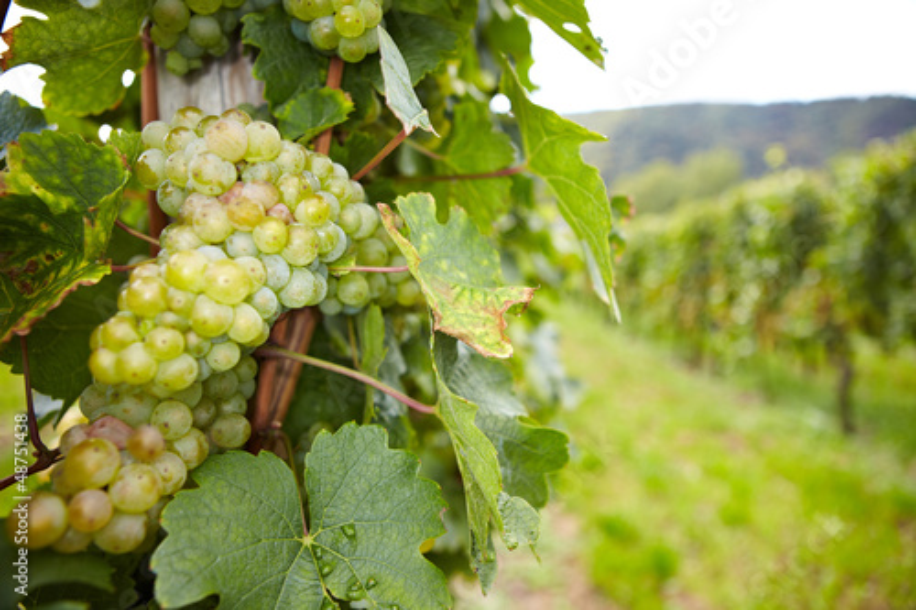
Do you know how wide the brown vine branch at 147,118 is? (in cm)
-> 0.7 cm
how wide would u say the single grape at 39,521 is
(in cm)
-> 1.6 cm
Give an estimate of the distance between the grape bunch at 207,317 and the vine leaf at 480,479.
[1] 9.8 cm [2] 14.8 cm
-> 1
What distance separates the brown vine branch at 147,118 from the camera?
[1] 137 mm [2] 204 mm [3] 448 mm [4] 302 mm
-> 4
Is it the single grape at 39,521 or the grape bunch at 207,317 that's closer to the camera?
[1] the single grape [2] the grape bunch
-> 1
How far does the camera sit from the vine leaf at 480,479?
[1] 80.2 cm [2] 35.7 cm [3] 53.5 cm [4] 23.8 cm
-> 4
